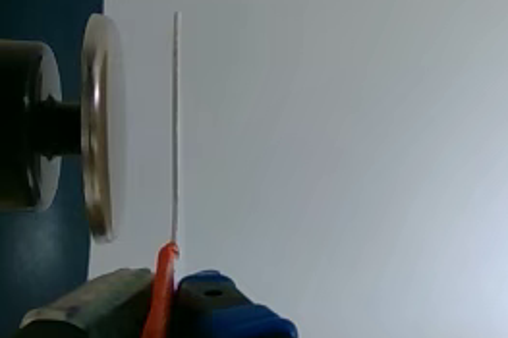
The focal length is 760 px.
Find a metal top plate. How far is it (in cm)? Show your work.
Pixel: (97, 130)
Edge pixels: (102, 14), (102, 240)
Size in the image = 240 − 14 = 226 px
Real size ≈ 4.5 cm
Depth = focal length × real size / size in the image = 760 × 4.5 / 226 = 15.1 cm
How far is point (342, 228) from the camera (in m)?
1.573
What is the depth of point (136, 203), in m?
1.509
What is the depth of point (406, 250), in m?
1.641
